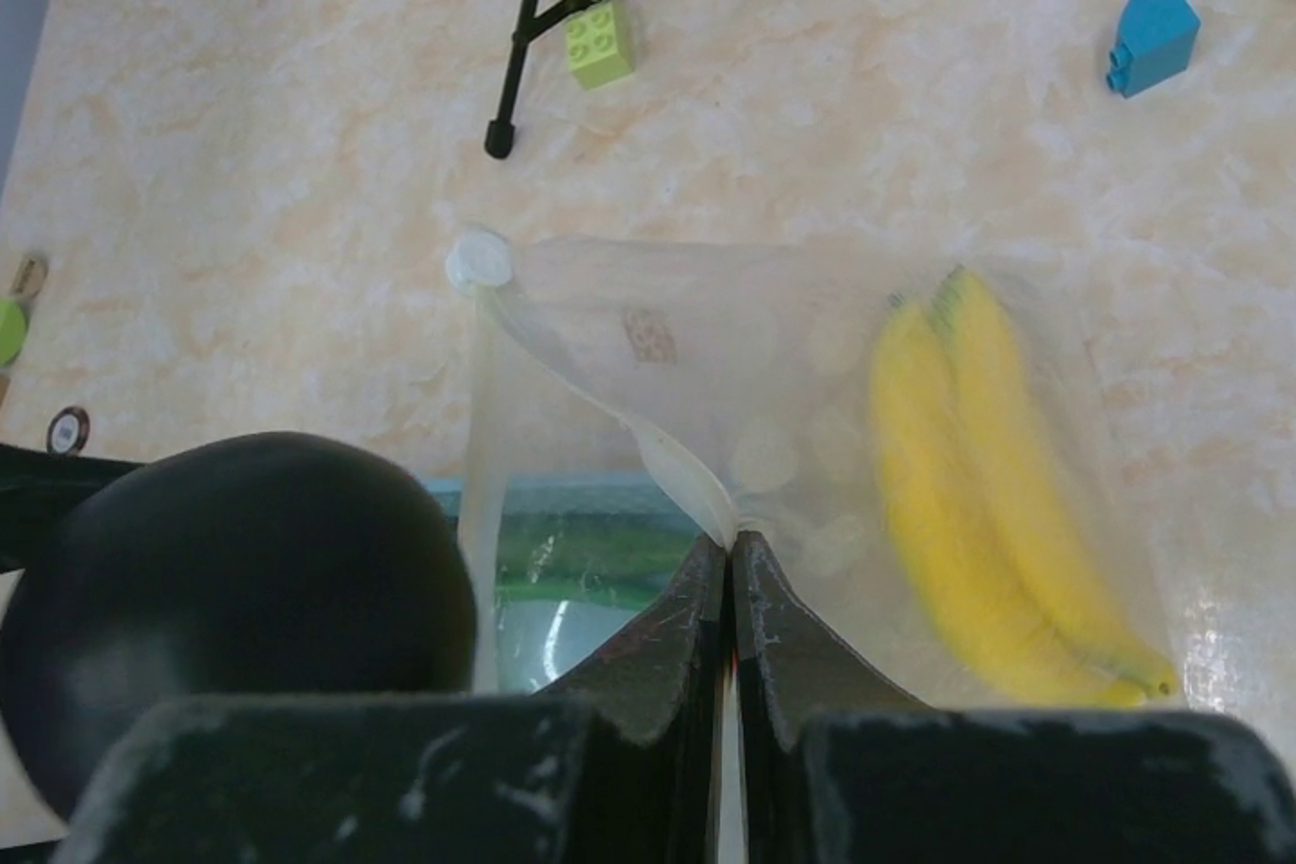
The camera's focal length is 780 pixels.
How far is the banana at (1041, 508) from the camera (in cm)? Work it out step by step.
Real size ≈ 17.8 cm
Opposite edges: (939, 292), (1119, 673)
Size in the image = √((1119 − 939)² + (673 − 292)²) = 421 px
Depth = focal length × real size ÷ size in the image = 780 × 17.8 ÷ 421 = 33.0 cm
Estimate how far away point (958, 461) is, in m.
0.332
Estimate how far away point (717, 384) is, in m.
0.397
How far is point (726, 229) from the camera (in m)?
0.414
